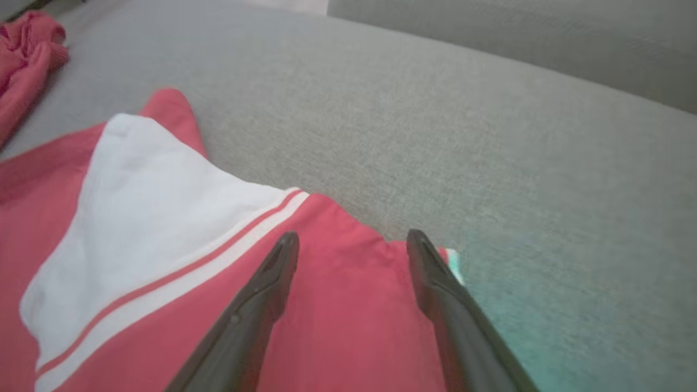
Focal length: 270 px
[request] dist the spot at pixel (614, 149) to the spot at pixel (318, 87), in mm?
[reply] About 192 millimetres.
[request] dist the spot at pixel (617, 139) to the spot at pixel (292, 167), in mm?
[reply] About 190 millimetres.
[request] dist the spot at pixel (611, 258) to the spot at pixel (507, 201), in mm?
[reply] About 49 millimetres.
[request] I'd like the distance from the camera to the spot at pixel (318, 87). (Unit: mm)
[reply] Roughly 204 millimetres.
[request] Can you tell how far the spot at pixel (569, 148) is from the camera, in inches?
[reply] It's roughly 5.8 inches from the lens.
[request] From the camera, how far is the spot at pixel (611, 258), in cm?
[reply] Estimated at 11.4 centimetres.
